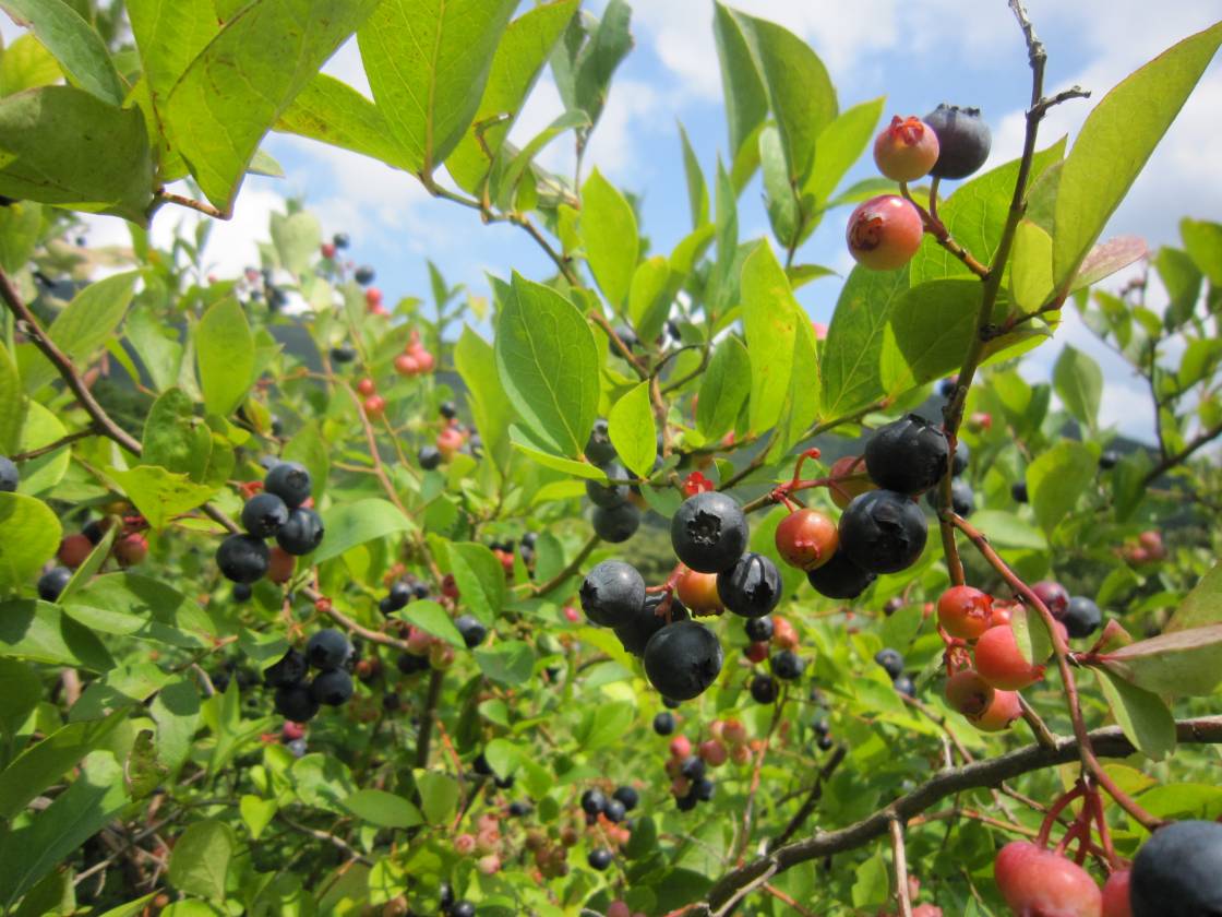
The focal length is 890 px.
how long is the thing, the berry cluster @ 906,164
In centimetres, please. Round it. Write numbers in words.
Three centimetres
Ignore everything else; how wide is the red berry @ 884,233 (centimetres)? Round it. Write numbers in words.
One centimetre
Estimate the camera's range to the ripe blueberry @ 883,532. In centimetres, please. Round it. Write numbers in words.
Twelve centimetres
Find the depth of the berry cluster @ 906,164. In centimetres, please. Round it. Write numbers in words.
Thirteen centimetres
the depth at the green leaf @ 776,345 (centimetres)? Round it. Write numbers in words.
Fourteen centimetres
